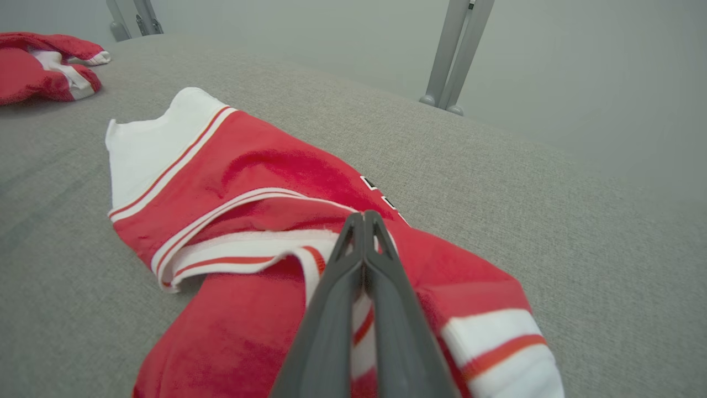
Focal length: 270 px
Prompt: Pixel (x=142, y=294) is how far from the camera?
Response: Approximately 6.6 inches.

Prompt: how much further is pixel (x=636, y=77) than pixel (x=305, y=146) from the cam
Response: by 9.4 inches

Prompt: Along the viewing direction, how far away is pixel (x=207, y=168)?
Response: About 7.7 inches.

